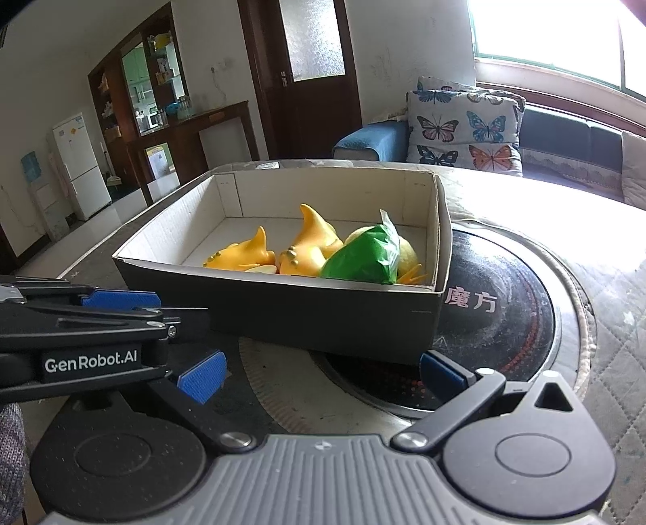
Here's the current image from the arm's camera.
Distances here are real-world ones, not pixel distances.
As the crow flies, the point at (451, 378) to the point at (257, 265) is 19.1 centimetres.
The point at (355, 242) sits deeper in the scene than the point at (451, 378), by 6.8 centimetres.
The point at (365, 362) appears at a camera distance of 19.5 centimetres.
In the real scene, the point at (354, 248) and the point at (355, 242) are separated by 0.3 centimetres, point to point.
